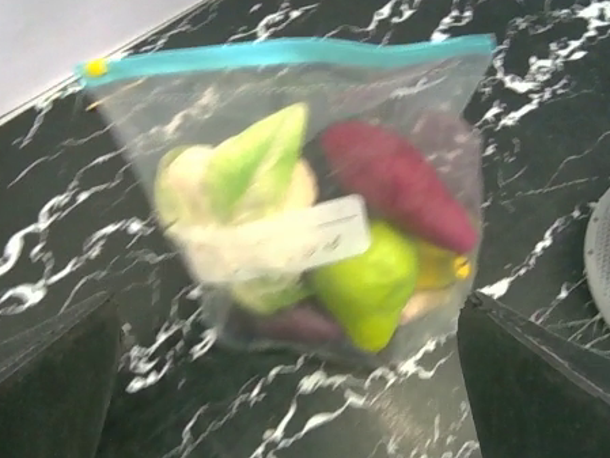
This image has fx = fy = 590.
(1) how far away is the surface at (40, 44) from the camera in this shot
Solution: Estimated at 21.4 in.
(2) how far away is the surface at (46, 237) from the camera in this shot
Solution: Estimated at 19.4 in.
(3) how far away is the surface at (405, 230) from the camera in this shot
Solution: Estimated at 14.5 in.
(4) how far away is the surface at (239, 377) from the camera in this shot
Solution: Estimated at 17.8 in.
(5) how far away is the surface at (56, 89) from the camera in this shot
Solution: Estimated at 21.5 in.
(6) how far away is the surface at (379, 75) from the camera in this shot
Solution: Estimated at 12.0 in.
